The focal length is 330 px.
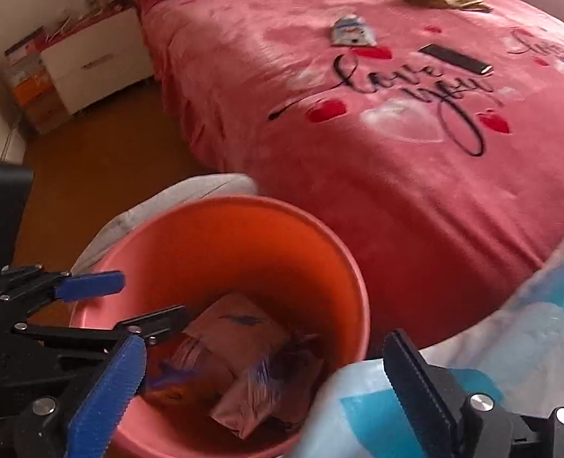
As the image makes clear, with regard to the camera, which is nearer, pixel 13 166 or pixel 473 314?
pixel 13 166

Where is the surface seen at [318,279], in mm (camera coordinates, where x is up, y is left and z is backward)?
(-44, -32, -287)

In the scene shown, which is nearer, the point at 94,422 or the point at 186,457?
the point at 94,422

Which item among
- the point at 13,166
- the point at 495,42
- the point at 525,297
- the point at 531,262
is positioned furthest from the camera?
the point at 495,42

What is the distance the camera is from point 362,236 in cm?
32.4

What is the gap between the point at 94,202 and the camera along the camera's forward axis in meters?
1.072

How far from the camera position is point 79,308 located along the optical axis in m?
0.220

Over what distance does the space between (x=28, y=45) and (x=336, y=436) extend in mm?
1889

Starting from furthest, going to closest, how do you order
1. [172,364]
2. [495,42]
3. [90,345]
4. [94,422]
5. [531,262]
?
[495,42] > [172,364] > [531,262] > [90,345] > [94,422]

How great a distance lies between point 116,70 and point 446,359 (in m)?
1.769

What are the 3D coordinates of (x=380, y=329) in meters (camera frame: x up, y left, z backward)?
(-0.094, -0.095, -0.298)

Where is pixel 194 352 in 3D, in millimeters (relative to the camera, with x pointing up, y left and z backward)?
(-128, 91, -322)

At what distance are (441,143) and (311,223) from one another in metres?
0.203

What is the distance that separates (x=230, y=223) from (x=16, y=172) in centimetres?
20.7

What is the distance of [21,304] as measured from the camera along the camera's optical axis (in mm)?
146

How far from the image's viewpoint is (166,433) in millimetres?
216

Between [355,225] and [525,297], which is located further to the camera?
[355,225]

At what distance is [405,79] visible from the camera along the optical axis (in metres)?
0.458

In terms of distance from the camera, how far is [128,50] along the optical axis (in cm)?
135.0

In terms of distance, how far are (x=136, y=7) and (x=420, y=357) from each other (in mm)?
1748

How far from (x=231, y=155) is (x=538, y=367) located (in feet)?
1.879

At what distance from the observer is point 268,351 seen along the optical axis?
1.090 ft

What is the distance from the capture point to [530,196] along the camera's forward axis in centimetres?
29.0
